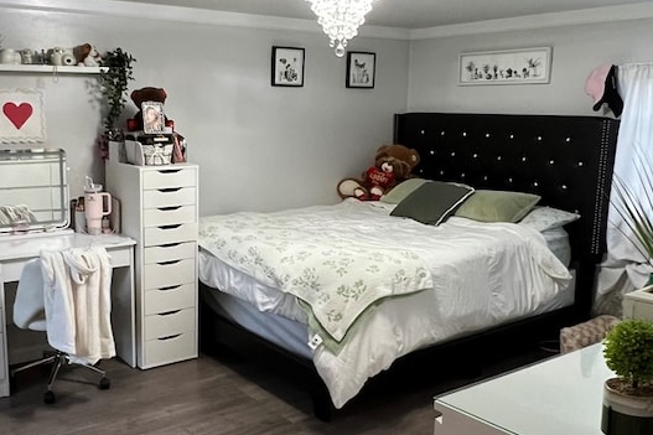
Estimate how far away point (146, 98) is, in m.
4.27
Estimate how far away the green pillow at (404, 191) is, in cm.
531.6
